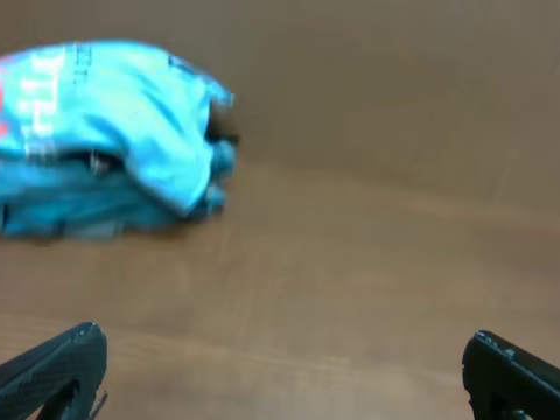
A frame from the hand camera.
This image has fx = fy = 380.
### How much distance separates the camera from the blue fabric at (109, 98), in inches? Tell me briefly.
13.6 inches or so.

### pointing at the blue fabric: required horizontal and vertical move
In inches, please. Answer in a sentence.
Translate 6.5 inches to the left and 0.5 inches up.

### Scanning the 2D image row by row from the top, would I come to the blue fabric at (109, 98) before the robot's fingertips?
Yes.

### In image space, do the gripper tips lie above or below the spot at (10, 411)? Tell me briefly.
In the picture, the gripper tips are above the spot at (10, 411).

